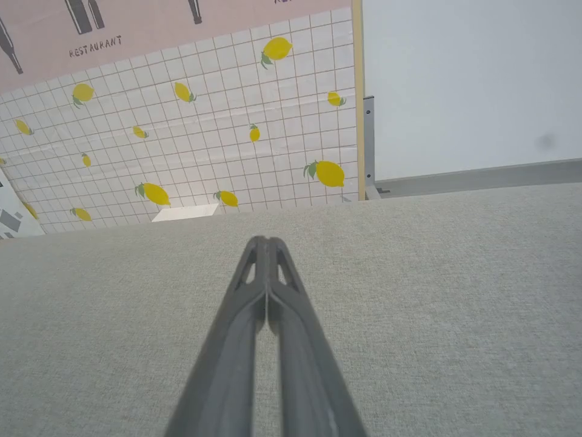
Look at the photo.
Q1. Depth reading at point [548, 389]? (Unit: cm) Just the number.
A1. 18.2

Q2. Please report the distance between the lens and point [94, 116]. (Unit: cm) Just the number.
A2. 86.7

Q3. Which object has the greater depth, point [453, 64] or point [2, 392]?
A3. point [453, 64]

